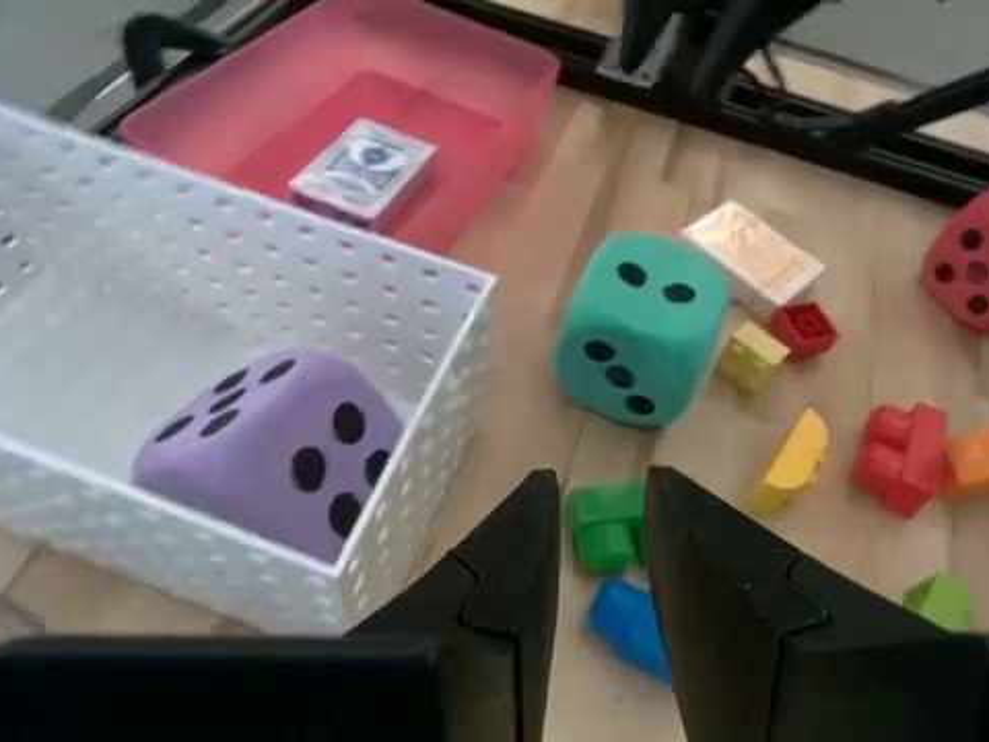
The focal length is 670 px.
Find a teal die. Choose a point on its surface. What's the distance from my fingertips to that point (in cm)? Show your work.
Where the fingertips would meet: at (607, 494), depth ≈ 11.0 cm
Teal die: at (648, 306), depth ≈ 35.1 cm
Ahead = object depth - fingertip depth = 35.1 - 11.0 = 24.1 cm
Right of the fingertips ≈ 4.4 cm
Down from the fingertips ≈ -5.6 cm
Straight-line distance = √(ahead² + right² + down²) = √(24.1² + 4.4² + (-5.6)²) = 25.1 cm
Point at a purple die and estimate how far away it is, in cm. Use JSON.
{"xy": [273, 452], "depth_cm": 24.1}
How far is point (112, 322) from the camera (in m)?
0.379
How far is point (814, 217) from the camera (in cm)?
55.4
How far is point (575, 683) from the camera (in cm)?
31.1
